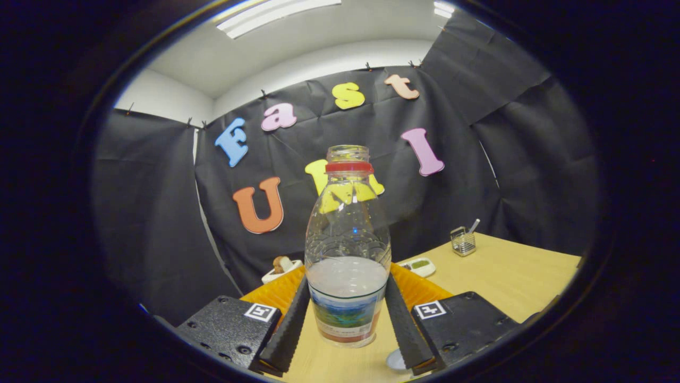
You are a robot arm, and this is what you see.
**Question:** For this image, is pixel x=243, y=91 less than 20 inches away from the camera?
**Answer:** No.

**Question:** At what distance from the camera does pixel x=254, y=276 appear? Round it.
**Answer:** Approximately 32 inches.

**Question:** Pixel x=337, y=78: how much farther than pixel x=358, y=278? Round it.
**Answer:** Approximately 34 inches.

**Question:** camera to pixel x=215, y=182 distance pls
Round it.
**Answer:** Approximately 35 inches.

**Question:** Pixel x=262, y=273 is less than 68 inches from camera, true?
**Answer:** Yes.

